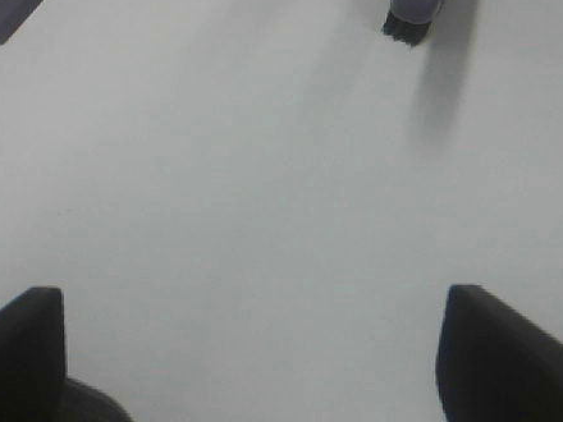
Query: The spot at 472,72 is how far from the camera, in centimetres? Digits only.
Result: 51.4
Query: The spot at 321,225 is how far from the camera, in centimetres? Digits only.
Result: 42.0
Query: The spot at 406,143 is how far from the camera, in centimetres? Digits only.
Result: 46.6
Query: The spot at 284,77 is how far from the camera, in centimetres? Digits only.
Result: 49.1
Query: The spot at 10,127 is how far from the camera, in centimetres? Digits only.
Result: 43.8
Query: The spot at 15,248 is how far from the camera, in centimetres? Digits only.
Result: 38.9
